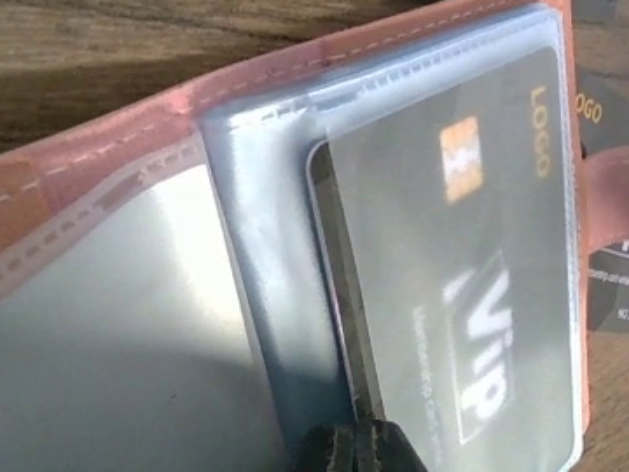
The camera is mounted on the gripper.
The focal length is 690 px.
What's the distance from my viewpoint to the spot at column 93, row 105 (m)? 0.073
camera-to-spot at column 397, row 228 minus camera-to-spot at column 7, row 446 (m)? 0.023
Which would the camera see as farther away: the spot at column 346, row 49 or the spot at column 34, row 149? spot at column 346, row 49
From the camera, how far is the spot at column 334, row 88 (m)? 0.083
